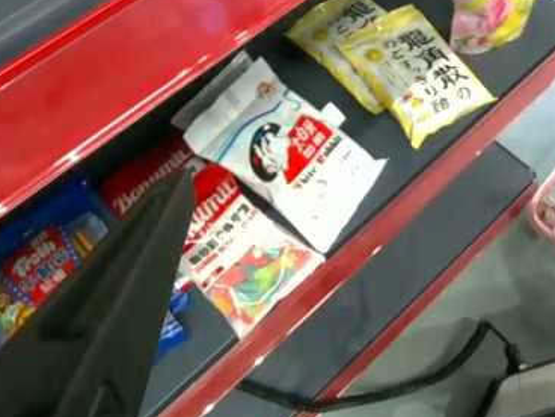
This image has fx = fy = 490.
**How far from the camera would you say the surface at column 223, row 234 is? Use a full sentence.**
The distance from the camera to the surface at column 223, row 234 is 554mm.

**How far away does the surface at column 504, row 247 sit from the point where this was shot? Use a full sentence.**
Looking through the camera, the surface at column 504, row 247 is about 995mm away.

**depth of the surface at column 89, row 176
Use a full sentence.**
Looking through the camera, the surface at column 89, row 176 is about 650mm away.

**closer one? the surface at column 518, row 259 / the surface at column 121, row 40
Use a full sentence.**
In this photo, of the surface at column 518, row 259 and the surface at column 121, row 40, the one closer to the camera is the surface at column 121, row 40.

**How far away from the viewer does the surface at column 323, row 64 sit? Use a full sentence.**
From the viewpoint of this photo, the surface at column 323, row 64 is 665mm away.

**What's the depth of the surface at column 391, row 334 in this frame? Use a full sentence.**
From where the picture was taken, the surface at column 391, row 334 is about 911mm away.

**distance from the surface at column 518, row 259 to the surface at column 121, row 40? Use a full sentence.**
The distance of the surface at column 518, row 259 from the surface at column 121, row 40 is about 986mm.

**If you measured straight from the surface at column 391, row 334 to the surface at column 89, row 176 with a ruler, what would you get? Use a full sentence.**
Taking depth into account, the surface at column 391, row 334 and the surface at column 89, row 176 are 587mm apart.

